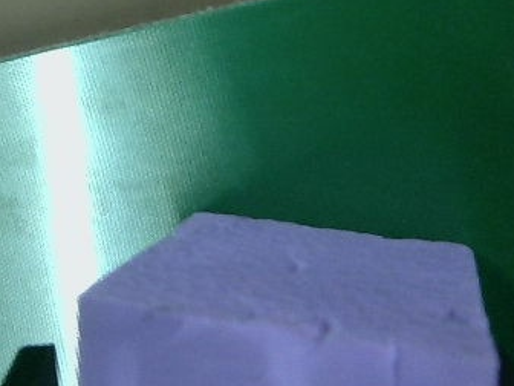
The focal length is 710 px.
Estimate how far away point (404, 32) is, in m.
0.149
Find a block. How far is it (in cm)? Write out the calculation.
Pixel: (292, 353)
Opposite edges: (78, 343), (494, 343)
Size in the image = 494 - 78 = 416 px
True size ~ 6.6 cm
Depth = focal length * true size / size in the image = 710 * 6.6 / 416 = 11.3 cm
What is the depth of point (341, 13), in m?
0.152
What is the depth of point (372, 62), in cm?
15.1
